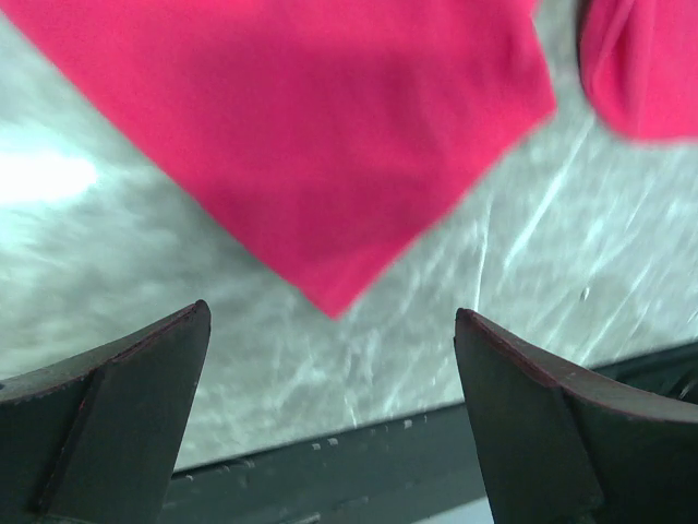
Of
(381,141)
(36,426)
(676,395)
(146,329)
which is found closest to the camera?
(36,426)

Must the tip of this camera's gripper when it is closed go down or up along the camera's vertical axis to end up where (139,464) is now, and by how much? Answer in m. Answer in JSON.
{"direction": "down", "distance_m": 0.030}

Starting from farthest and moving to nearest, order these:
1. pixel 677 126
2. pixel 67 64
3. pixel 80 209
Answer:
pixel 677 126, pixel 80 209, pixel 67 64

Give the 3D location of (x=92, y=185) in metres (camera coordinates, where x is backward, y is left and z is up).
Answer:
(-0.157, 0.095, 0.030)

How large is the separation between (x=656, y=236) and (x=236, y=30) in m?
0.29

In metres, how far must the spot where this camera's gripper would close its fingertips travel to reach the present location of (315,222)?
0.06

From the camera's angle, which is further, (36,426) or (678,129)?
(678,129)

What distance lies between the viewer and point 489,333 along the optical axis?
0.12 m

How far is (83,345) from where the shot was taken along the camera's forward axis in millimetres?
184

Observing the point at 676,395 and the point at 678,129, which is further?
the point at 676,395

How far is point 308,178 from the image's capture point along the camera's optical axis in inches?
7.11

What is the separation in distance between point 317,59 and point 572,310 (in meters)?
0.24

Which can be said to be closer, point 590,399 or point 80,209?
point 590,399

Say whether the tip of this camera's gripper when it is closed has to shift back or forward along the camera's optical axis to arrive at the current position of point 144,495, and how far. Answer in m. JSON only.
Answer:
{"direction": "back", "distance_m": 0.045}

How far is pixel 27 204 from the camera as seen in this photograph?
15.2 cm

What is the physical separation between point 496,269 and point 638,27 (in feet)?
0.44

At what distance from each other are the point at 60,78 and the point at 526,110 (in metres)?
0.19

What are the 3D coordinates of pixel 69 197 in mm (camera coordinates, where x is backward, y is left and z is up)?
(-156, 103, 25)

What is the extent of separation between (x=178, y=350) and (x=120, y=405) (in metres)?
0.03

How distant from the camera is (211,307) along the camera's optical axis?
0.646 feet

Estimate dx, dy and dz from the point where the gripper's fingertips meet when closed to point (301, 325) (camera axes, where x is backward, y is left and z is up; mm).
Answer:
(-70, 18, -14)

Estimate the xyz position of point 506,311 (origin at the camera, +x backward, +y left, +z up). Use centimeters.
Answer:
(-27.0, -10.1, -3.0)

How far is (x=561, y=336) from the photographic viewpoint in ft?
0.99

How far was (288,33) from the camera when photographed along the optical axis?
15.5 cm

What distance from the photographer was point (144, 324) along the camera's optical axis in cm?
18.9

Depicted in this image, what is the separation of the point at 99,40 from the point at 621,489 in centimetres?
17.8

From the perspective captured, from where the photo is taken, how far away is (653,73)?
22.1 centimetres
